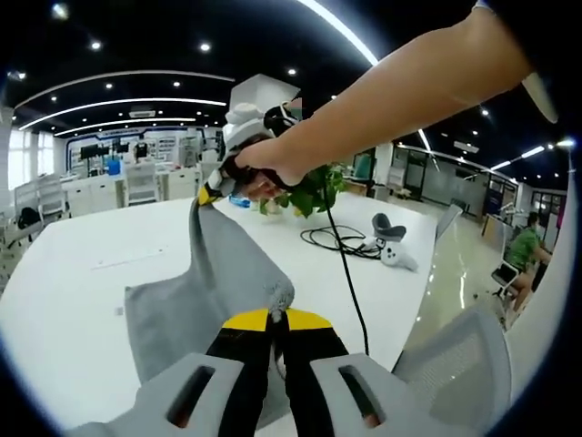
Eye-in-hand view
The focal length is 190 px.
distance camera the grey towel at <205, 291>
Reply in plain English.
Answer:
It's about 13.1 inches away.
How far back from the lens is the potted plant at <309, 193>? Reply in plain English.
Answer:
Estimated at 27.6 inches.
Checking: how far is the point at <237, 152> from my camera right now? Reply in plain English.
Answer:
11.2 inches, roughly.
